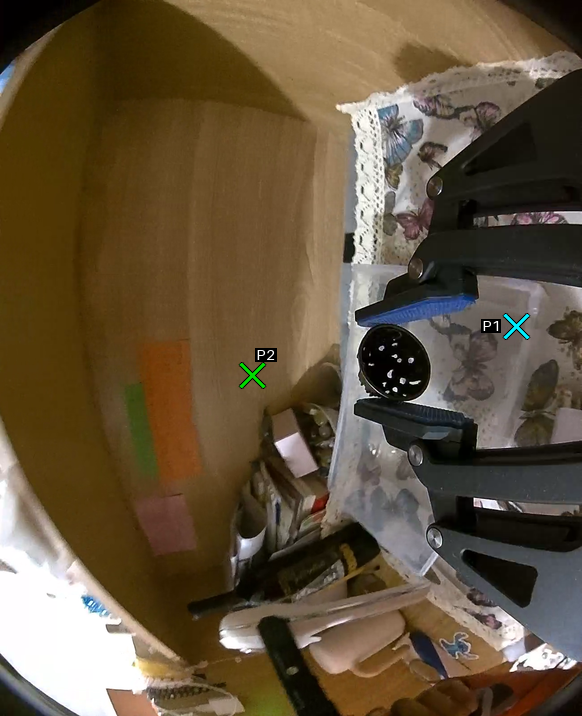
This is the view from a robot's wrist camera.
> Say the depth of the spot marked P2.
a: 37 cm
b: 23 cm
a
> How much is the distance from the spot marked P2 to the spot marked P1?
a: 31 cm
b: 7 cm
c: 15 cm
a
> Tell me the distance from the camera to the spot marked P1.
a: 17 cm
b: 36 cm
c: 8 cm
a
